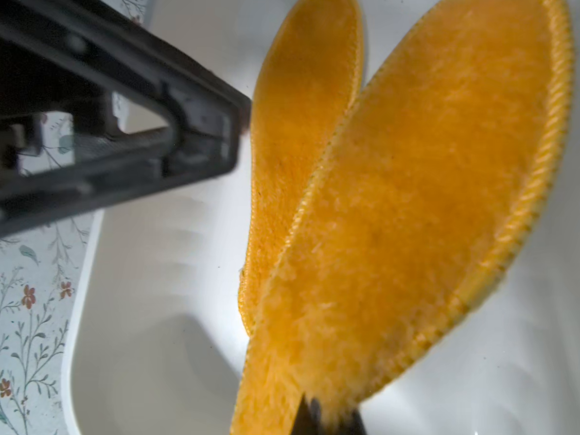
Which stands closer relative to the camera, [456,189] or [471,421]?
[456,189]

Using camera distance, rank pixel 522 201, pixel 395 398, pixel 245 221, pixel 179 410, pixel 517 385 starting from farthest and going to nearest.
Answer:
pixel 245 221 > pixel 179 410 > pixel 395 398 > pixel 517 385 > pixel 522 201

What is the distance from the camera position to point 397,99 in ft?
0.357

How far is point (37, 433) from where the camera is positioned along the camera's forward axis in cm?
30.3

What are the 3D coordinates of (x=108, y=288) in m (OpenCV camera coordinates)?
(-0.105, 0.040, 0.209)

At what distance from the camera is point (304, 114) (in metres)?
0.215

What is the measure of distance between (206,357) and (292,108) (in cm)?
16.9

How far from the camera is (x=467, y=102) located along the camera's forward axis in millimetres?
89

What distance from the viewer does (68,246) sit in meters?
0.314

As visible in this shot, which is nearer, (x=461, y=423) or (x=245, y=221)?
(x=461, y=423)

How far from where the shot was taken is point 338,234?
0.096 m

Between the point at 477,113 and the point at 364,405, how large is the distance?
0.549 feet

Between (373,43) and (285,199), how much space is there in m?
0.111

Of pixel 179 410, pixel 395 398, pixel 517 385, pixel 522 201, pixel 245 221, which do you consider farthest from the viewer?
pixel 245 221

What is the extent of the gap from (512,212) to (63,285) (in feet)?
1.141

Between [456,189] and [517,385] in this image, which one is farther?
[517,385]

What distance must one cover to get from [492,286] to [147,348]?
21.7 centimetres

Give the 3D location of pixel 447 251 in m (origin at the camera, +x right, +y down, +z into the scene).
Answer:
(0.037, 0.007, 0.073)

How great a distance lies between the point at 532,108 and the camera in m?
0.077

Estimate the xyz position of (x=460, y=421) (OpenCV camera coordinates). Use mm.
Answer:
(94, 105, 167)

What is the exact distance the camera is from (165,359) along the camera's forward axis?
0.227m

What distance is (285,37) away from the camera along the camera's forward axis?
23.2 cm

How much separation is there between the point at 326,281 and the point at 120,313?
0.172 m
